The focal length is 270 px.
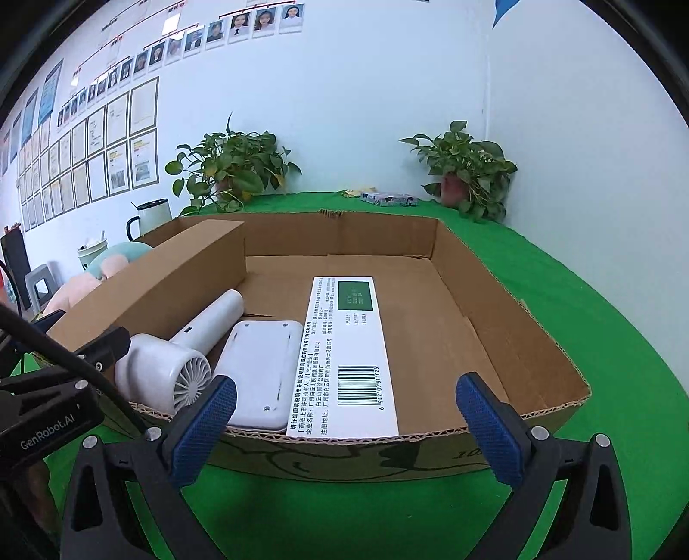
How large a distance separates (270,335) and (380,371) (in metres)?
0.10

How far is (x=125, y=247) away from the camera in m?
0.21

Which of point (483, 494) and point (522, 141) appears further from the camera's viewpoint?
point (522, 141)

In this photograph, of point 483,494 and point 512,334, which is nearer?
point 483,494

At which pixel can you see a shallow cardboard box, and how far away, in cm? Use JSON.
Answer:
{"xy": [508, 302], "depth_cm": 20.0}

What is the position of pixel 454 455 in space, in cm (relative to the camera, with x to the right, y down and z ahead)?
(5.7, 8.1, 11.2)

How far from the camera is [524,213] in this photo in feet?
2.39

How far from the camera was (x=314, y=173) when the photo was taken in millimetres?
1087

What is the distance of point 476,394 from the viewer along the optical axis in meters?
0.09

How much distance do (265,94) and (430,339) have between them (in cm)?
123.3

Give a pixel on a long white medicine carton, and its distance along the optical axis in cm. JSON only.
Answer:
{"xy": [349, 353], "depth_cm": 18.0}

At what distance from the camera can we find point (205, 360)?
16.4 centimetres

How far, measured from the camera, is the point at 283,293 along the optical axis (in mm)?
324

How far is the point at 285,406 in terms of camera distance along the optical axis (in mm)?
155

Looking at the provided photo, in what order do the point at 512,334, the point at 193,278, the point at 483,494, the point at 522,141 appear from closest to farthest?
the point at 483,494 → the point at 512,334 → the point at 193,278 → the point at 522,141

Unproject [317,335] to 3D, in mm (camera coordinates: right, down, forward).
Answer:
(-21, 27, 196)

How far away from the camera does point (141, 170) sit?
1.03 metres

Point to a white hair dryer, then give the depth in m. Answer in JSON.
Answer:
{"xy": [185, 358], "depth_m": 0.143}

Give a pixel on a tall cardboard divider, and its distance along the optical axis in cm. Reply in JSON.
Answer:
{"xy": [172, 280], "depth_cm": 19.1}

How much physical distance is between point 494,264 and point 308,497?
0.51 meters

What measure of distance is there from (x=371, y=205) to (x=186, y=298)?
0.78 metres
